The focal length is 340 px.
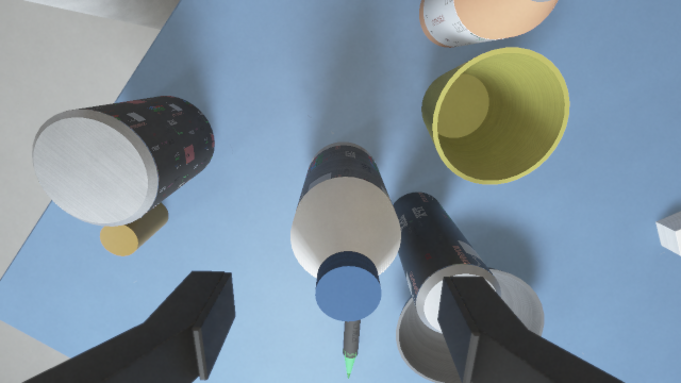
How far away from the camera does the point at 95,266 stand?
0.350 meters

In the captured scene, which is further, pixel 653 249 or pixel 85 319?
pixel 85 319

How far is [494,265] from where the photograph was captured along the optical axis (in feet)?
1.158

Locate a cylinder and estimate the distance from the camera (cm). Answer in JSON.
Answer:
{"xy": [133, 232], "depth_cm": 27.7}

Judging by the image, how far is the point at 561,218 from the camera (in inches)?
13.18

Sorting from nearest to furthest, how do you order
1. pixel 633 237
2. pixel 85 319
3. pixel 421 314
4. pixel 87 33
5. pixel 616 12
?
pixel 421 314 → pixel 616 12 → pixel 633 237 → pixel 85 319 → pixel 87 33

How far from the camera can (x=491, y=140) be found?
0.274 metres

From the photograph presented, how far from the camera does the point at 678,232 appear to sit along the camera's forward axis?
0.317 metres

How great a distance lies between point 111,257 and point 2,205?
107.9 centimetres

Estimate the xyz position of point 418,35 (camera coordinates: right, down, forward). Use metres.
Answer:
(0.064, -0.128, 0.277)

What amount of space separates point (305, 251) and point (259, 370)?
29.2 cm

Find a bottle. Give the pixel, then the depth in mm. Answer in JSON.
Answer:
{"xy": [345, 230], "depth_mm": 172}

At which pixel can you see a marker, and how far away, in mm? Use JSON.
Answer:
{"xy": [350, 344], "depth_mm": 366}

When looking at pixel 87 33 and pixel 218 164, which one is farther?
pixel 87 33

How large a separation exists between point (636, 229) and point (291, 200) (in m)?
0.347

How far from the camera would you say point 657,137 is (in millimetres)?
308

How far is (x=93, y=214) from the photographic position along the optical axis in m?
0.210

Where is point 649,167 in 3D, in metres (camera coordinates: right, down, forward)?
(0.291, -0.023, 0.317)

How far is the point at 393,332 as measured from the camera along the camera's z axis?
382 millimetres

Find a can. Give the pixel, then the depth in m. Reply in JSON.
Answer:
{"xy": [433, 253], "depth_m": 0.220}

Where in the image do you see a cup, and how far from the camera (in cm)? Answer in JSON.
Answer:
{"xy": [497, 115], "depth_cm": 28.1}

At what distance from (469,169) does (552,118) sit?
0.061m
